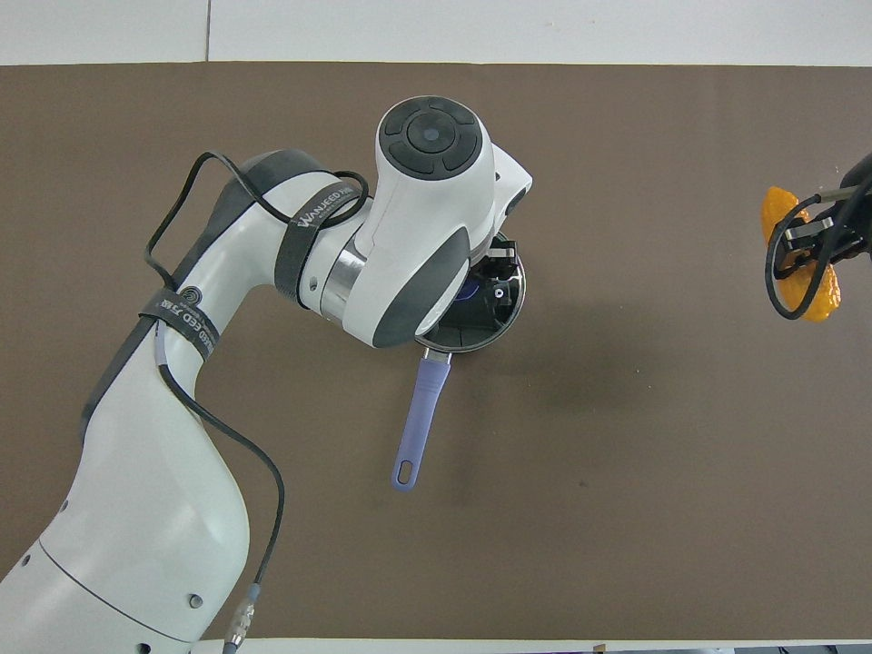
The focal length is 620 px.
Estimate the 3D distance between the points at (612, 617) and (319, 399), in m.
0.484
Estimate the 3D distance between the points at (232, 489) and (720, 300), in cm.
69.7
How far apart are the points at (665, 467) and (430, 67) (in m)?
0.650
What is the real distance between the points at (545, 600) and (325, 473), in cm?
33.6
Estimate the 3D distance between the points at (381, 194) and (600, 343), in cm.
51.1
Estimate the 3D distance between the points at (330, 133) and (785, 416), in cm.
74.3
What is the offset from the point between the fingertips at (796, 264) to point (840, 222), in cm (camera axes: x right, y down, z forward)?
-3.0, -2.0, -12.1
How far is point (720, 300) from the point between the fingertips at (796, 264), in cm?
25.7
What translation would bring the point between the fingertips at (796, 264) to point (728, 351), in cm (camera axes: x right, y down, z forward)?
4.0, 9.3, 24.7
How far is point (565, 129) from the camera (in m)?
0.886
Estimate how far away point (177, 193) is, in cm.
87.5
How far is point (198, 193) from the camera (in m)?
0.878
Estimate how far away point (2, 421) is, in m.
0.843
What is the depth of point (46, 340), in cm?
85.2
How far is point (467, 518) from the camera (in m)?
0.835
